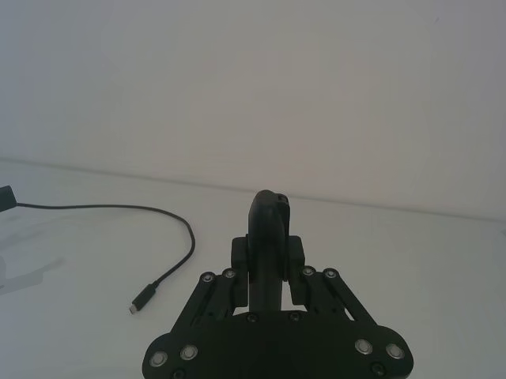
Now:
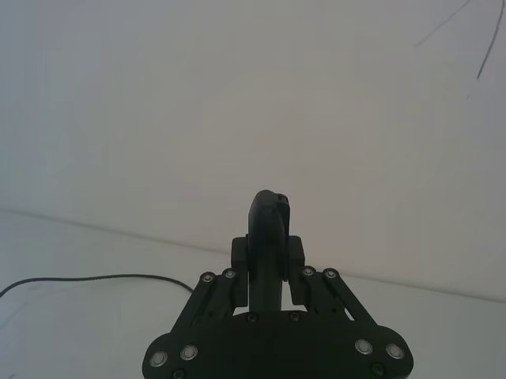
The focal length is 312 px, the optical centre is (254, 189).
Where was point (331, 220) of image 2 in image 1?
[308, 147]
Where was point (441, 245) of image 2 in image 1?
[408, 167]
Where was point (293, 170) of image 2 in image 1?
[272, 96]
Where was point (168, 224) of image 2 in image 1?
[146, 159]
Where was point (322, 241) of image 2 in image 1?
[299, 168]
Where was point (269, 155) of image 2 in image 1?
[248, 81]
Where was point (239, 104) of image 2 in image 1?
[217, 27]
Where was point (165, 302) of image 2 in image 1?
[150, 223]
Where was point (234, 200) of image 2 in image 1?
[213, 131]
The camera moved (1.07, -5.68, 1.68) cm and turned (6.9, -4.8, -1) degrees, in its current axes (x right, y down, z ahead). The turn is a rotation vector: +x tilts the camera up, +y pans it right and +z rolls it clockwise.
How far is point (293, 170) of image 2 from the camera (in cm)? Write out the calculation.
Match in image 1: (272, 96)
Lens distortion: small
Corrected for the turn = (272, 96) rotated by (-6.9, 4.8, 1) degrees = (299, 136)
Parallax in y = 136 - 170 = -34 px
Pixels from centre = 136 - 189 = -53 px
Depth = (focal length · move down - pixels from centre · move ahead) / parallax = (312 · (-5.68) - (-53) · 1.68) / (-34) = (-1772.16 - (-89.04)) / (-34) = -1683.12 / (-34) = 49.5 cm
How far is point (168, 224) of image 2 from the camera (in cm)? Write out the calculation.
Match in image 1: (146, 159)
Lens distortion: small
Corrected for the turn = (146, 159) rotated by (-6.9, 4.8, 1) degrees = (175, 195)
Parallax in y = 195 - 224 = -29 px
Pixels from centre = 195 - 189 = 6 px
Depth = (focal length · move down - pixels from centre · move ahead) / parallax = (312 · (-5.68) - 6 · 1.68) / (-29) = (-1772.16 - 10.08) / (-29) = -1782.24 / (-29) = 61.5 cm
